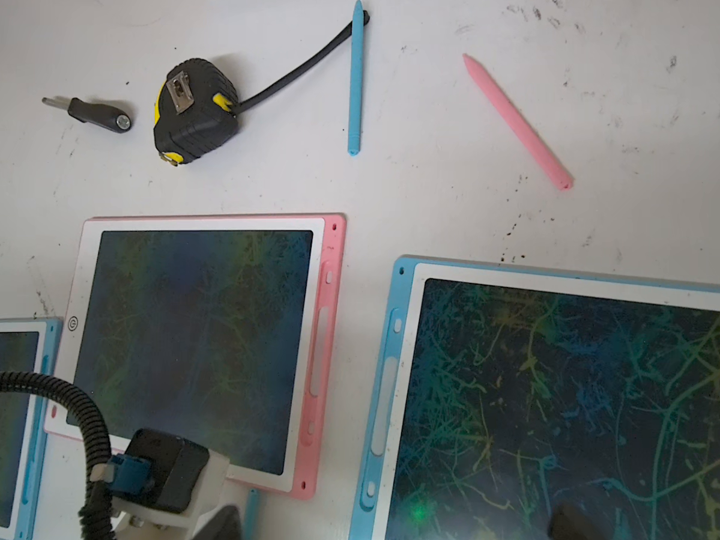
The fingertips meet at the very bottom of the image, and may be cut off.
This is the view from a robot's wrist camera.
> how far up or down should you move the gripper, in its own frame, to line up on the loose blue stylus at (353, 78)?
Up 9.4 centimetres.
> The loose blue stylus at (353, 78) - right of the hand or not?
No.
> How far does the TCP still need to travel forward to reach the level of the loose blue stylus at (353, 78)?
Approx. 28.3 centimetres.
